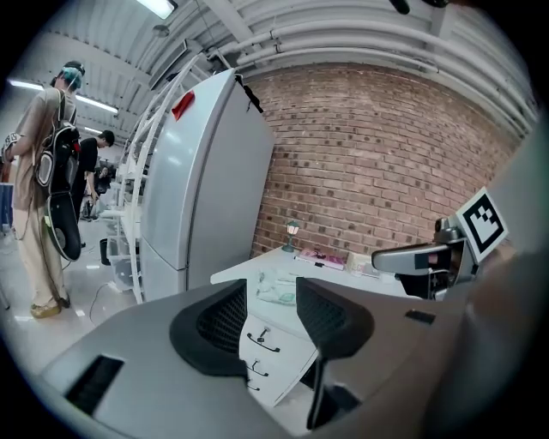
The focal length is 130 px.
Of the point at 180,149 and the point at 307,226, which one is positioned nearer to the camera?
the point at 180,149

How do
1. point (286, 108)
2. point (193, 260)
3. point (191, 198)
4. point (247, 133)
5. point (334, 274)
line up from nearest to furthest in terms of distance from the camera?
point (191, 198), point (193, 260), point (334, 274), point (247, 133), point (286, 108)

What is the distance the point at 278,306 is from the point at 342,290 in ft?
0.895

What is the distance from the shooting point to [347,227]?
28.59 inches

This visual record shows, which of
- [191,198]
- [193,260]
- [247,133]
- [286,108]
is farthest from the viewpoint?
[286,108]

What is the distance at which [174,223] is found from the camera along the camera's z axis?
1.274 ft

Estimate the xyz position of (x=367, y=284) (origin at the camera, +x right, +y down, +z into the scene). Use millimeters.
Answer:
(405, 286, 450)

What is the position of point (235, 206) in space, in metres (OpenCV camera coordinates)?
(-0.194, -0.060, 0.643)

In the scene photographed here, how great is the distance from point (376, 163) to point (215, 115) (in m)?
0.913

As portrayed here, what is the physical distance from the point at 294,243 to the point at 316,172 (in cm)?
49.4

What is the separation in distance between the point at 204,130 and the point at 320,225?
0.764m

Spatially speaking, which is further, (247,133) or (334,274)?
(247,133)

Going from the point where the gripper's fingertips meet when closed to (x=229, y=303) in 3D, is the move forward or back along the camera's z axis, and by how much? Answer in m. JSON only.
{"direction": "back", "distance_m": 0.039}

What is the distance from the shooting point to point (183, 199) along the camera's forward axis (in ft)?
1.220

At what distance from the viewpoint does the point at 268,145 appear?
79.1cm

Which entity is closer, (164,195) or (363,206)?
(164,195)

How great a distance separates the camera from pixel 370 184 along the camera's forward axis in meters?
0.680

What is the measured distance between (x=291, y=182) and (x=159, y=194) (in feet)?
2.494

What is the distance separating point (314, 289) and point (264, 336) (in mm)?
305

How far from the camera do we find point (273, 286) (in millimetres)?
303

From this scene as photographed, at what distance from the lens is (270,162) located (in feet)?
3.088

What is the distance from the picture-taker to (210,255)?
546mm

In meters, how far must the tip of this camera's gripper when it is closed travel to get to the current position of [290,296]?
0.218

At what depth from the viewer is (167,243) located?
40.6cm

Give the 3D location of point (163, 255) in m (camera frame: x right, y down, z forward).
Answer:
(-0.448, 0.152, 0.423)

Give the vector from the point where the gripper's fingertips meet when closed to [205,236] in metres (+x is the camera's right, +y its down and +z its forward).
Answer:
(-0.291, 0.023, 0.390)

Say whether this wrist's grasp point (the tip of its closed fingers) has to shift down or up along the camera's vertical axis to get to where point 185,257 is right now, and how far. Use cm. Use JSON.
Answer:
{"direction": "down", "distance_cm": 9.6}
